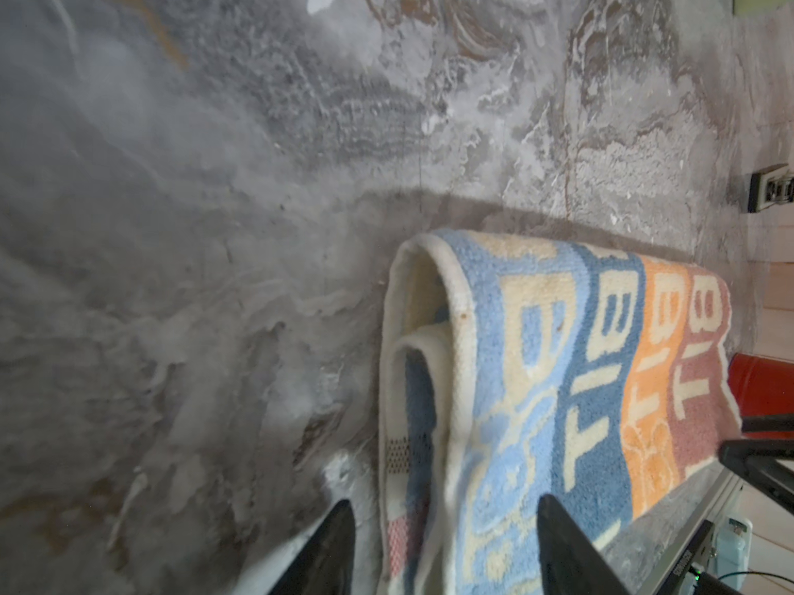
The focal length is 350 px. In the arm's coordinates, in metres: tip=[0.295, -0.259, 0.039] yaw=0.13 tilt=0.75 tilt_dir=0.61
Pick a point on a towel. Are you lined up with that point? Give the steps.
Towel: at (553, 361)
Spot straight below the gripper: (410, 490)
Error right in the picture ≈ 0.054 m
Error up in the picture ≈ 0.030 m
Picture right, in the arm's axes = (cos(yaw), sin(yaw)) = (cos(0.13), sin(0.13)) = (0.992, 0.130)
Picture up, in the arm's axes = (-sin(yaw), cos(yaw)) = (-0.130, 0.992)
Move = error right × picture right + error up × picture up = 0.054 × (0.992, 0.130) + 0.030 × (-0.130, 0.992) = (0.050, 0.037) m
Target = tip + move = (0.295, -0.259) + (0.050, 0.037) = (0.345, -0.222) m
Distance to move = √(0.050² + 0.037²) = 0.062 m
Lined up (within 0.02 m)? 0.062 ≥ 0.02, so no
